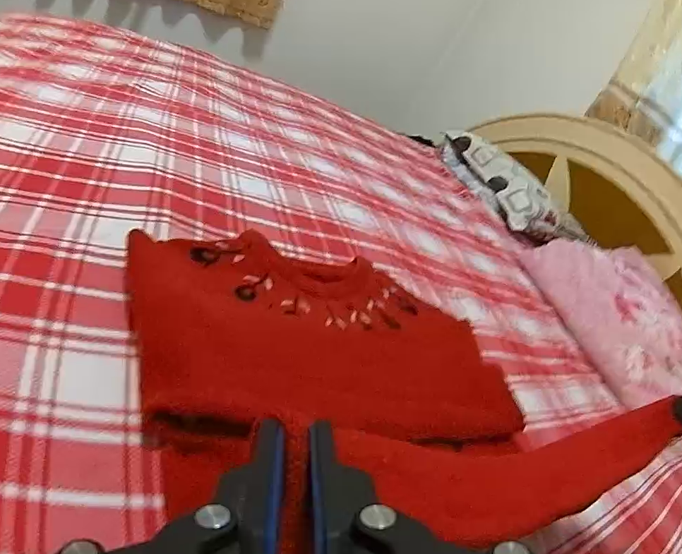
<question>need distance the spot at pixel (507,157) to the red knitted sweater near (308,348)
[centimetres] Number only.</question>
<answer>127.4</answer>
<question>Does the camera see the spot at pixel (267,162) at a greater distance than the spot at pixel (592,53)? True or false?</question>
<answer>False</answer>
<question>From where this photo was taken, how far away is the red knitted sweater near (308,348) (centimetres)? Number only.</question>
<answer>35.2</answer>
<question>Camera-to-spot at pixel (94,471) range (centimetres)? Number only.</question>
<answer>19.1</answer>
<question>From where the camera stands, is the spot at pixel (625,369) or the spot at pixel (507,157) closer?</question>
<answer>spot at pixel (625,369)</answer>
<question>Find the distance between the spot at pixel (102,535) and the camera. [centimetres] Number only.</question>
<answer>16.6</answer>
<question>Camera-to-spot at pixel (480,155) range (centimetres)? Number only.</question>
<answer>140.4</answer>
